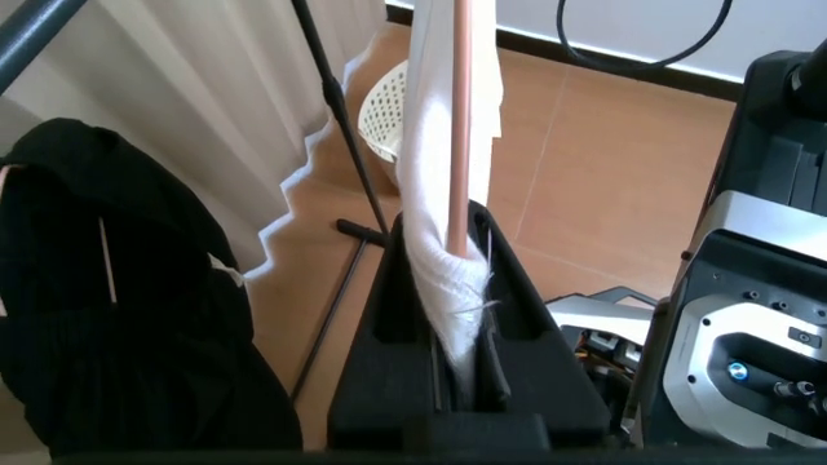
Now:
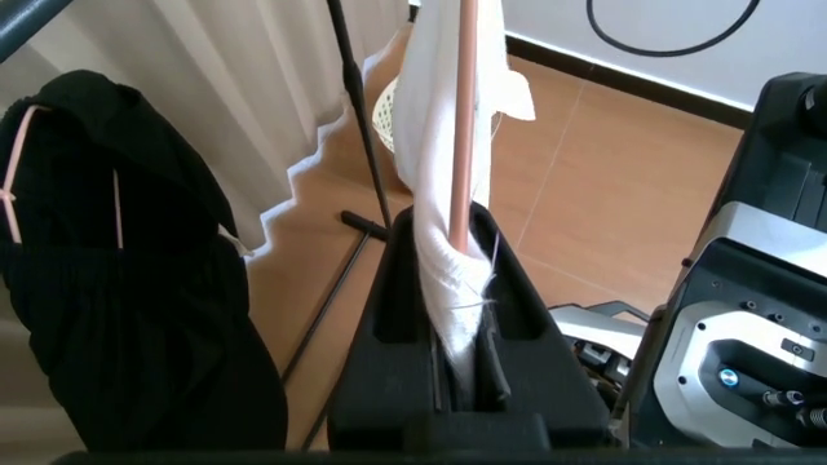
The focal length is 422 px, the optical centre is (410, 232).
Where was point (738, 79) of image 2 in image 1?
[722, 51]
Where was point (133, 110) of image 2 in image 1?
[112, 153]
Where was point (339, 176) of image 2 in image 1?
[331, 184]
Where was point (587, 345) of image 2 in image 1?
[593, 333]
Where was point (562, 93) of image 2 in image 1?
[547, 81]
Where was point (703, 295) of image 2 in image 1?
[705, 289]
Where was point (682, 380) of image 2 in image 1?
[692, 378]
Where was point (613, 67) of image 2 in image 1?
[596, 50]
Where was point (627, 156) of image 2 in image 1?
[617, 138]
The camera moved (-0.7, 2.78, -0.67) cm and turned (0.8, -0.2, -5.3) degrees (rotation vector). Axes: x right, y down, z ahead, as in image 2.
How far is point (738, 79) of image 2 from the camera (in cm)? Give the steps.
In image 1: (722, 51)
Lens distortion: small
Corrected for the turn = (722, 51) rotated by (-0.8, 0.2, 5.3) degrees = (738, 87)
Shift in y = 87 − 79 = 8 px, too small to triangulate
Depth ≈ 139.3 cm
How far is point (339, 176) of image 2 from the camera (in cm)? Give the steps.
In image 1: (331, 184)
Lens distortion: small
Corrected for the turn = (331, 184) rotated by (-0.8, 0.2, 5.3) degrees = (337, 183)
Shift in y = 183 − 176 = 7 px, too small to triangulate
Depth ≈ 160.7 cm
